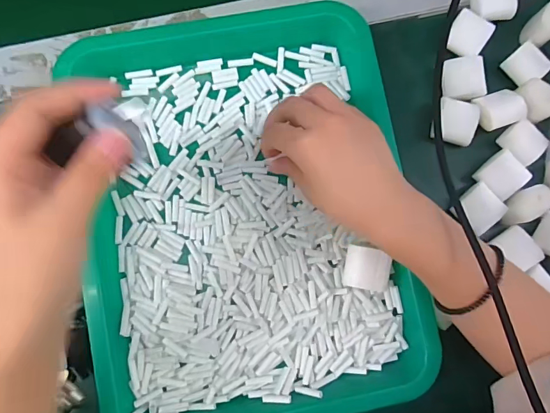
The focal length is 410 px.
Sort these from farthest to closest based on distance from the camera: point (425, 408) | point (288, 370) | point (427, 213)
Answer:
point (425, 408) > point (288, 370) > point (427, 213)

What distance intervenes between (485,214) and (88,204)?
306 mm

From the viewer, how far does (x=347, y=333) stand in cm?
33.1

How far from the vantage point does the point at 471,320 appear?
298 millimetres

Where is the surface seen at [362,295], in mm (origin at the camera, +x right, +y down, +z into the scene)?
(73, 74, 336)

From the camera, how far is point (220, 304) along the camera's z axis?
33.7 cm

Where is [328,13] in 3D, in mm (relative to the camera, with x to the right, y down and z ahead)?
(46, -164, 350)

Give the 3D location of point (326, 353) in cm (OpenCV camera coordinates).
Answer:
(4.3, 12.1, 33.1)

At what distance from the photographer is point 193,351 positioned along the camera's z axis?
1.078 feet

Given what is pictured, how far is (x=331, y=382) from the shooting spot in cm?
32.8

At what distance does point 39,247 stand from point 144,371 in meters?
0.168

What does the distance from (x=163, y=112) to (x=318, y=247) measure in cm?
17.6

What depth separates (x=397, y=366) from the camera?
12.79 inches

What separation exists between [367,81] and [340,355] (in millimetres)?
230

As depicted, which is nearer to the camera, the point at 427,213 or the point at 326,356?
the point at 427,213

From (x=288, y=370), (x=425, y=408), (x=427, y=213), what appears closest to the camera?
(x=427, y=213)

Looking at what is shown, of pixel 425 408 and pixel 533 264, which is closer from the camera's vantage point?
pixel 533 264

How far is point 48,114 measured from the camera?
0.197 meters

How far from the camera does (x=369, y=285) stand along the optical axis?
0.321 meters

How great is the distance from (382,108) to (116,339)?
11.08 inches

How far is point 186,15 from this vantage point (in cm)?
38.0

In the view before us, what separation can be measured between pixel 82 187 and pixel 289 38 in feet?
0.790

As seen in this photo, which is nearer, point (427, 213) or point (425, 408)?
point (427, 213)
